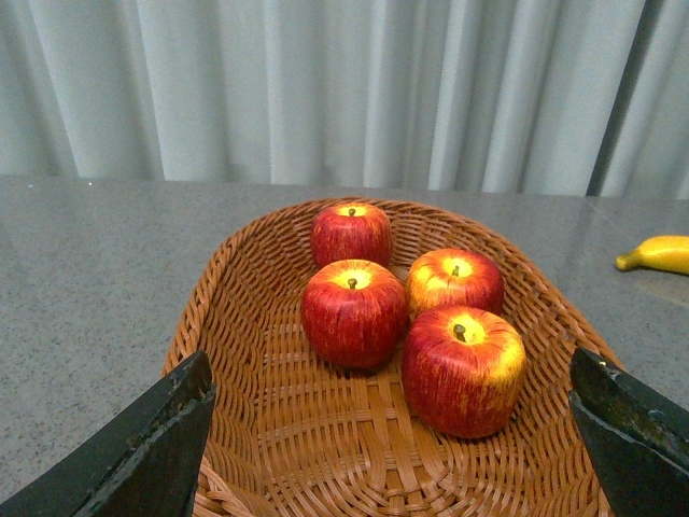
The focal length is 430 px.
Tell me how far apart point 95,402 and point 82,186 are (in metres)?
0.473

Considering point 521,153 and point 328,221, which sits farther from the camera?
point 521,153

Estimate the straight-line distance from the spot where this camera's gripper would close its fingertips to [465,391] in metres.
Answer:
0.134

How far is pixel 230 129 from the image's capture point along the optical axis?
65.8 centimetres

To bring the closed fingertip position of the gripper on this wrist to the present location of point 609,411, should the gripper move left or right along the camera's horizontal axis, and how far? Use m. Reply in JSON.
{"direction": "right", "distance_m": 0.043}

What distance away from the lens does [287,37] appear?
558mm

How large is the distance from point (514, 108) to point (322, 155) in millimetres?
281

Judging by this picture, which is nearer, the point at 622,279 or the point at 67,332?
the point at 67,332

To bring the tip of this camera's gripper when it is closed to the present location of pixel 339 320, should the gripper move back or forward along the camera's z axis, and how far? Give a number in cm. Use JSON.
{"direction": "forward", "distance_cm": 16.1}

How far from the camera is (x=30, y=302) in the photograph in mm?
378

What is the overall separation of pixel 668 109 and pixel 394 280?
57.6 cm

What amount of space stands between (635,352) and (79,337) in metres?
0.439

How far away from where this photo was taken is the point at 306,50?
574 mm

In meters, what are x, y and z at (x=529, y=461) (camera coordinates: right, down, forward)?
(0.100, 0.106, 0.231)

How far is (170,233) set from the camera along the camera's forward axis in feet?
1.641

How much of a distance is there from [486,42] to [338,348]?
50.5 centimetres

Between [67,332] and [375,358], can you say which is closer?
[375,358]

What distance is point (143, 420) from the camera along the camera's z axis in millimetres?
73

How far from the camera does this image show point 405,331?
0.987 ft

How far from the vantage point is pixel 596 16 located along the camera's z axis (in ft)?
1.776

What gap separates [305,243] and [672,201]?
1.926 ft

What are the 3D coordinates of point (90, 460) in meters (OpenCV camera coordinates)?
(-0.038, 0.030, 0.064)

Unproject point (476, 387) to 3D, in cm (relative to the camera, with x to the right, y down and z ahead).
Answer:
(6.6, 6.1, 21.5)

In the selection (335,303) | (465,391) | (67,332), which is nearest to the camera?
(465,391)

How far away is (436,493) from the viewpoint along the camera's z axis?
21.5cm

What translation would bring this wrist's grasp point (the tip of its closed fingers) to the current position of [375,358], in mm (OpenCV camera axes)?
(11, 38, 174)

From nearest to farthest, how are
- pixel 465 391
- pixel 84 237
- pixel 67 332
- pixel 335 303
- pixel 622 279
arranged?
pixel 465 391 < pixel 335 303 < pixel 67 332 < pixel 622 279 < pixel 84 237
